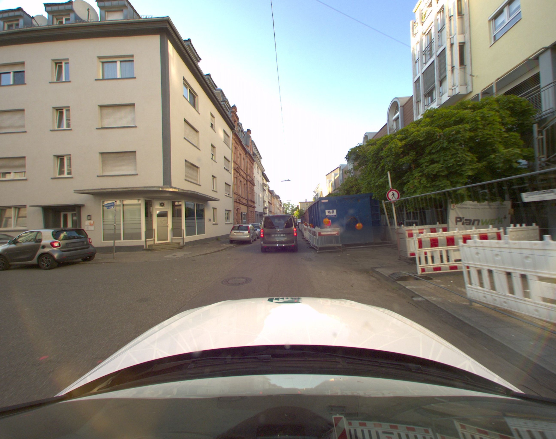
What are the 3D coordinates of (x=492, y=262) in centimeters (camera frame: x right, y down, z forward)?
(319, 66, 316)

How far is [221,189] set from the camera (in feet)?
66.8

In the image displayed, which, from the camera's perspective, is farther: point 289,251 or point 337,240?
point 289,251

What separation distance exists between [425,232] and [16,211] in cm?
2115

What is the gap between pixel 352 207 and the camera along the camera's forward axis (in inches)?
351

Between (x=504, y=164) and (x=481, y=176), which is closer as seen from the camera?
(x=504, y=164)

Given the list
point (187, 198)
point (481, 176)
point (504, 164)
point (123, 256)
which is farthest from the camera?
point (187, 198)

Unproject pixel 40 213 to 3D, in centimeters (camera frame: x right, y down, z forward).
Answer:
(-1385, -28, 1193)

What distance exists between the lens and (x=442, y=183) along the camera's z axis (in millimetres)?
5795

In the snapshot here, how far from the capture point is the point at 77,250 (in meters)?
8.59

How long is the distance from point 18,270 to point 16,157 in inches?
349

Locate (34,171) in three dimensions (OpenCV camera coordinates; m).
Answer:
(-14.23, -2.66, 11.98)

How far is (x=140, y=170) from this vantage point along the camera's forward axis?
11.7 meters

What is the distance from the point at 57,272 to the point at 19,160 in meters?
10.5

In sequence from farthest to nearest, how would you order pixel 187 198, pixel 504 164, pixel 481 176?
1. pixel 187 198
2. pixel 481 176
3. pixel 504 164

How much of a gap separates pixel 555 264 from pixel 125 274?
9093mm

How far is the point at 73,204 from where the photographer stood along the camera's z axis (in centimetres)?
1131

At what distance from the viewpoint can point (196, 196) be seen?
14.4 metres

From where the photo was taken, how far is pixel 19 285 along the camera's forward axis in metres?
5.49

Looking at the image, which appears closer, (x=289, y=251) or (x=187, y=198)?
(x=289, y=251)

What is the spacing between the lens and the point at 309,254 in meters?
9.61

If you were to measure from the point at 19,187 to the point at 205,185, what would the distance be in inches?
400

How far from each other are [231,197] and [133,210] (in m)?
11.7
